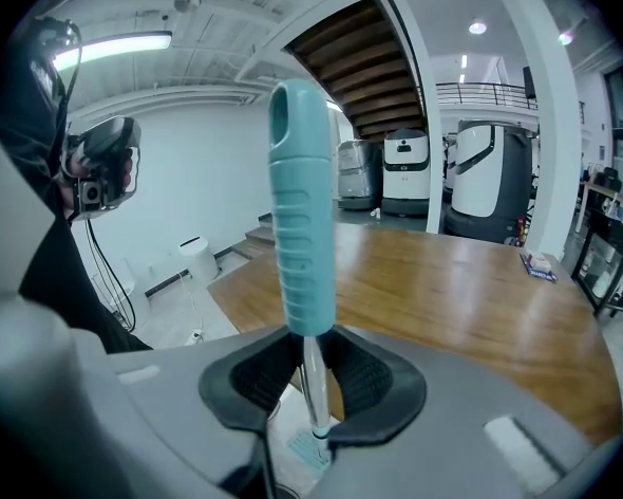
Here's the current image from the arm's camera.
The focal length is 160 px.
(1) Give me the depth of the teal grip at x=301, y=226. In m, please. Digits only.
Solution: 0.08
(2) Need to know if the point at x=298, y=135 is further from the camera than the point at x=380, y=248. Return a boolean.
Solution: false
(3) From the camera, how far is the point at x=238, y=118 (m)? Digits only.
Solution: 2.18
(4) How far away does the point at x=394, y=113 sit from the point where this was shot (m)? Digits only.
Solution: 1.92
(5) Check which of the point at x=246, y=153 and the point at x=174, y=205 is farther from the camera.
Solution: point at x=246, y=153
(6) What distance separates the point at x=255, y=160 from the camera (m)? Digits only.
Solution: 2.65
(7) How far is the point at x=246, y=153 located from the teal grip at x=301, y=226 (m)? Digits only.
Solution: 3.18
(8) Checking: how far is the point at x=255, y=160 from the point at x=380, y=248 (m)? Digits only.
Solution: 3.02
